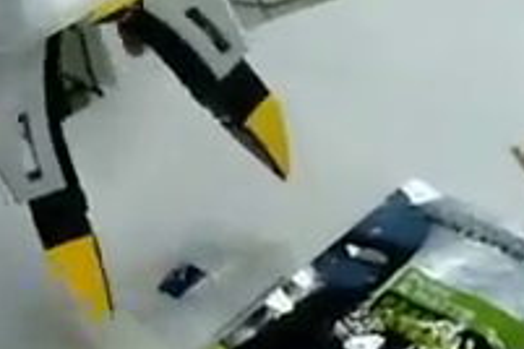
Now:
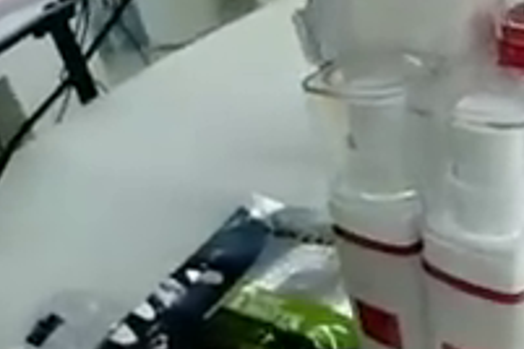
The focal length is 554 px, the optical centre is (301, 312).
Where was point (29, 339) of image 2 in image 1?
[163, 288]
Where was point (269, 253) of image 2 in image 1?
[434, 242]
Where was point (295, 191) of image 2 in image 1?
[455, 183]
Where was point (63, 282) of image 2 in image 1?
[195, 232]
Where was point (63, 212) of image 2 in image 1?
[192, 157]
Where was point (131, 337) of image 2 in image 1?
[288, 304]
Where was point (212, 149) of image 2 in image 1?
[355, 122]
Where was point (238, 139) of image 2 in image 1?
[383, 117]
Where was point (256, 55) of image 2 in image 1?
[388, 33]
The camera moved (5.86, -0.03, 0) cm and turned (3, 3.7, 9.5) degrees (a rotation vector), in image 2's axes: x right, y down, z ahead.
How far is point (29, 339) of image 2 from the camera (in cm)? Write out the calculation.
In image 1: (163, 288)
Lens distortion: too large to triangulate
Depth by eye ≈ 27.8 cm
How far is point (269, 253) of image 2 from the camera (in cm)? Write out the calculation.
In image 1: (434, 242)
Lens distortion: small
With the camera's turn undone = (434, 242) rotated by (-3, -3.7, -9.5) degrees = (385, 254)
Disparity in x = 385 - 269 = 116 px
Pixels from centre = 385 - 301 = 84 px
Depth = (focal length * move right - pixels from centre * move ahead) / disparity = (554 * 5.86 - 84 * 0) / 116 = (3246.44 - 0) / 116 = 3246.44 / 116 = 28.0 cm
